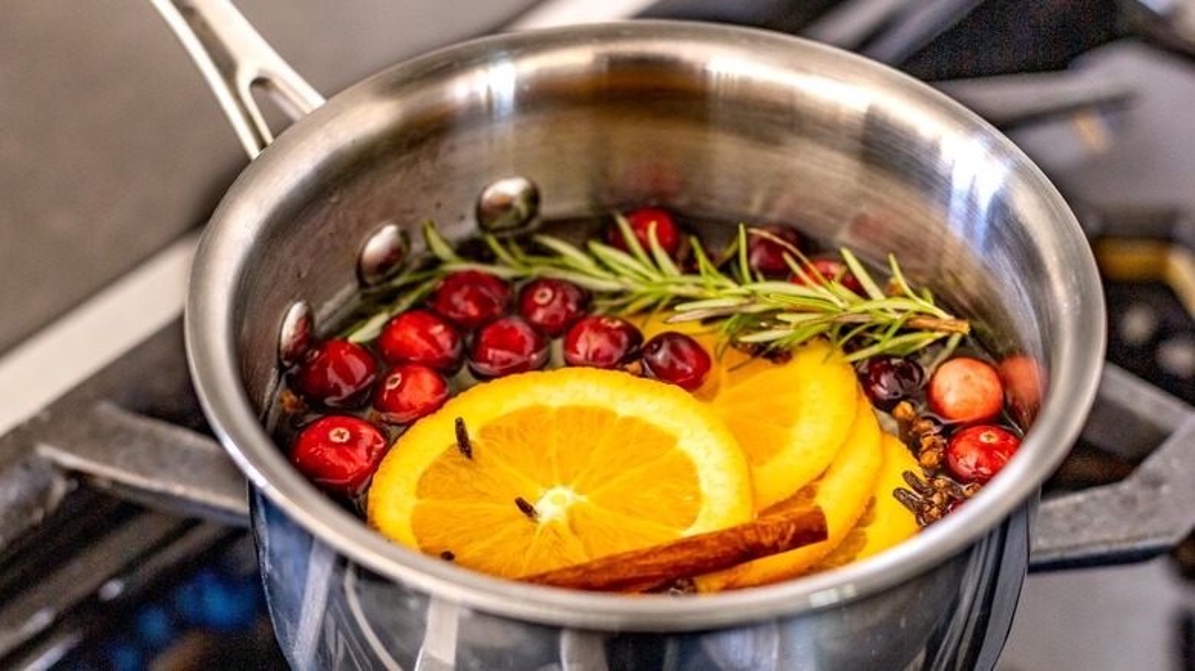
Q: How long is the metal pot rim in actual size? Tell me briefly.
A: Roughly 146 millimetres at its longest.
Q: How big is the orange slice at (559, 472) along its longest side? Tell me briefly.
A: Maybe 71 millimetres.
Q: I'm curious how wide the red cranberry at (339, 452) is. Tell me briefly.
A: I'd put it at 15 millimetres.
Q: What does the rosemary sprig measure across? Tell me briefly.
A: 26 millimetres wide.
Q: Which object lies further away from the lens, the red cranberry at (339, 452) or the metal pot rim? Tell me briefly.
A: I'd go with the red cranberry.
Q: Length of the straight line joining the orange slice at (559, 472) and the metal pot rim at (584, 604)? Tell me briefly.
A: About 72 millimetres, straight-line.
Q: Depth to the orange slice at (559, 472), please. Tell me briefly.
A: Somewhere near 367 millimetres.
